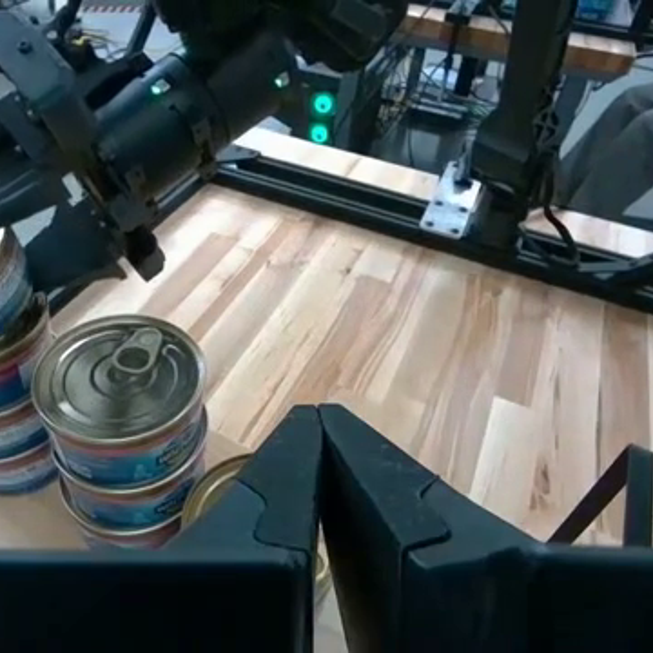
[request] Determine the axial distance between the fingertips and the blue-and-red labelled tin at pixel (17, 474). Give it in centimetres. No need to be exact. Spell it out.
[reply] Twenty-three centimetres.
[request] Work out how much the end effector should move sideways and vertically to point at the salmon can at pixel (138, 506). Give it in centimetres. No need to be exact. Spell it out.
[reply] Left eight centimetres and down fourteen centimetres.
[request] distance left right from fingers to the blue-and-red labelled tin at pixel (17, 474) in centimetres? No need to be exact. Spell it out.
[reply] Left seventeen centimetres.
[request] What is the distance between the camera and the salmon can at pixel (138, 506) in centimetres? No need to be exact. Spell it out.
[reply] Thirty-one centimetres.
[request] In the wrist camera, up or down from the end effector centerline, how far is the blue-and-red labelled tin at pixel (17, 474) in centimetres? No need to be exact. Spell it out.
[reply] Down sixteen centimetres.
